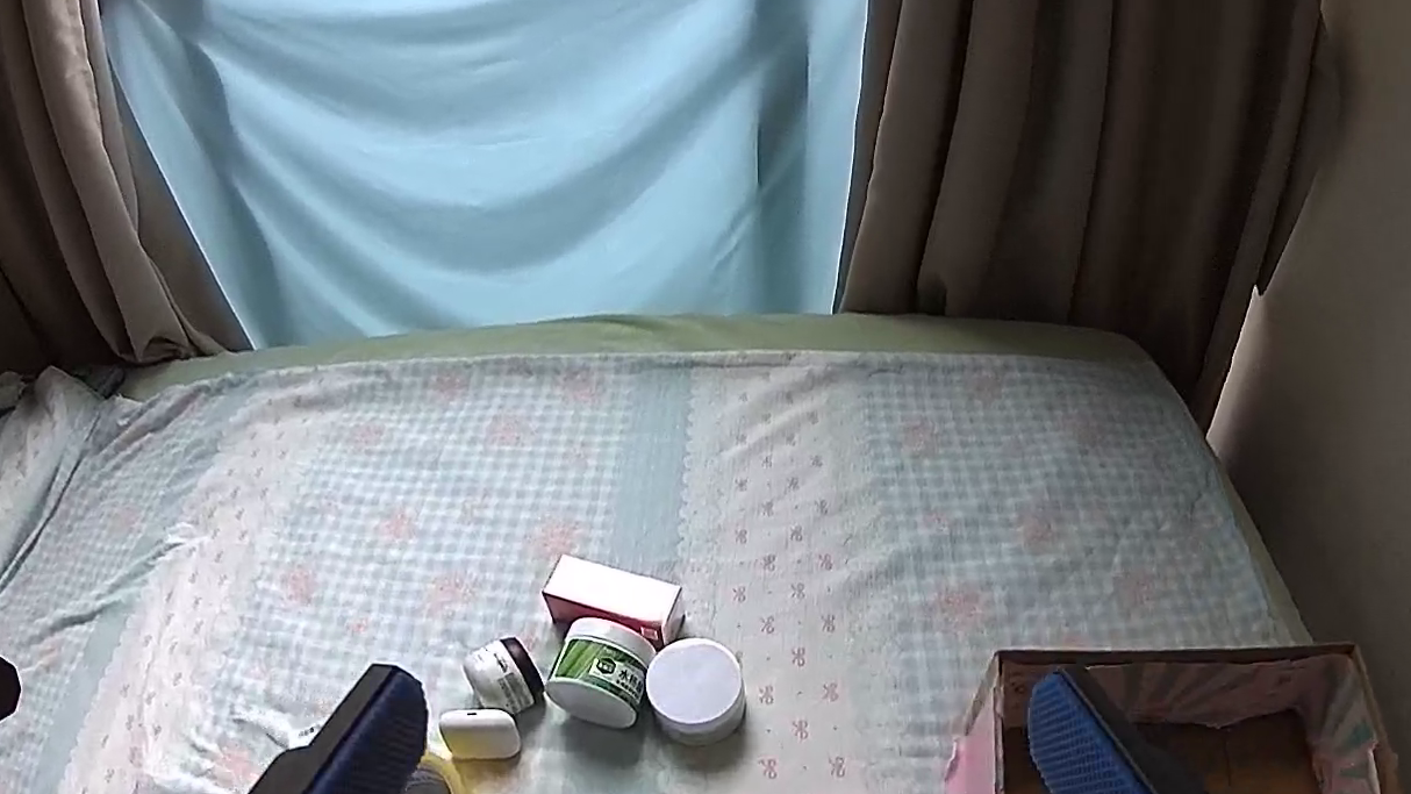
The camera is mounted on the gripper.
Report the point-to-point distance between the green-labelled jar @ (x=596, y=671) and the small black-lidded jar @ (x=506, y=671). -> ~0.076 m.
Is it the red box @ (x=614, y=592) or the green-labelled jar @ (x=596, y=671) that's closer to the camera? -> The green-labelled jar.
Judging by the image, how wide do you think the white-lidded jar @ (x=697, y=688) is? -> ~0.070 m.
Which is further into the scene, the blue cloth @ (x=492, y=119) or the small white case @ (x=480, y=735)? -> The blue cloth.
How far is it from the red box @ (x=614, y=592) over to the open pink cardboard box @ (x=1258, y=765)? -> ~0.543 m.
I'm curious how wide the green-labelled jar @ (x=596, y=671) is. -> ~0.065 m.
